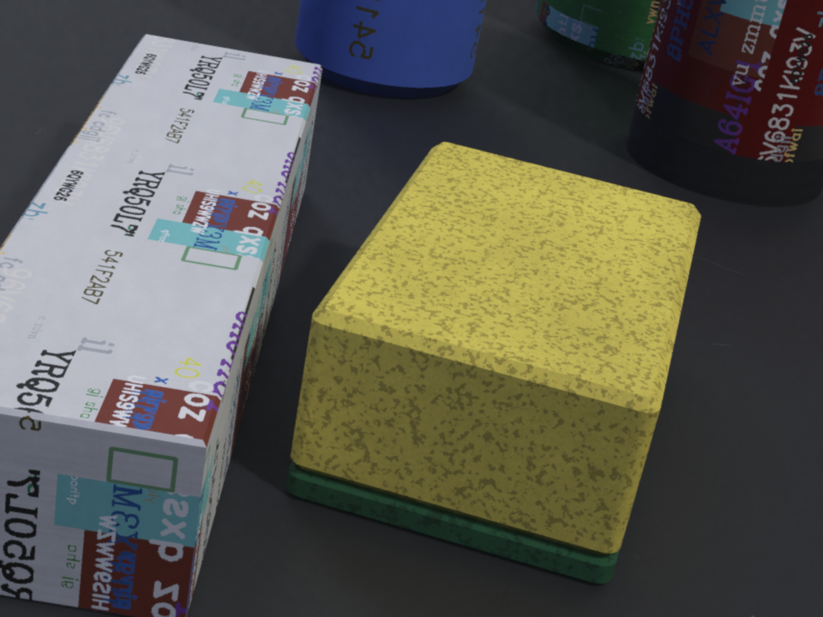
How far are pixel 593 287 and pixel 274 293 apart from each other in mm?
88

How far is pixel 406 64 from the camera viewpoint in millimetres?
480

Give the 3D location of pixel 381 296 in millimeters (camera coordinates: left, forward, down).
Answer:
(6, 277, -2)

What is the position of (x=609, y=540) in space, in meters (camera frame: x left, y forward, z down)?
(-0.036, 0.272, 0.042)

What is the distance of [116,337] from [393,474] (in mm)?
58

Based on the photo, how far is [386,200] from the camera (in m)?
0.417

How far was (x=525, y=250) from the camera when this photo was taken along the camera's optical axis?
30.5 centimetres

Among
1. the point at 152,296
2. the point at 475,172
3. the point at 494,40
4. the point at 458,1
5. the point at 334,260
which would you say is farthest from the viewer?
the point at 494,40

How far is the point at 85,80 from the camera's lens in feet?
1.504

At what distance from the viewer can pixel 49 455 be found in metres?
0.234

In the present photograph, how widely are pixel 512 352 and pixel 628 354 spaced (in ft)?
0.074

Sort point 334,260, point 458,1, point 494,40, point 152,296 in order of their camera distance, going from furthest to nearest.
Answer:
point 494,40 → point 458,1 → point 334,260 → point 152,296

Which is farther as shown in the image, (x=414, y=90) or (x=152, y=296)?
(x=414, y=90)

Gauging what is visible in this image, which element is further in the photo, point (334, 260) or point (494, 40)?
point (494, 40)

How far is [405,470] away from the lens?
277 mm

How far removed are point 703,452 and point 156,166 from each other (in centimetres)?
13.2

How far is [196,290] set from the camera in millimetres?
275

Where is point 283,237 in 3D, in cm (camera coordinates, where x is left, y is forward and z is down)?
(3.0, 34.8, -1.6)

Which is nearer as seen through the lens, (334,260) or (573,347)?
(573,347)

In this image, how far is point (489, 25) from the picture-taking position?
0.580 metres

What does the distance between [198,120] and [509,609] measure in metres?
0.142

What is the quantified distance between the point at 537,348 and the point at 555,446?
0.70 inches

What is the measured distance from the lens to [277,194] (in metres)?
0.319
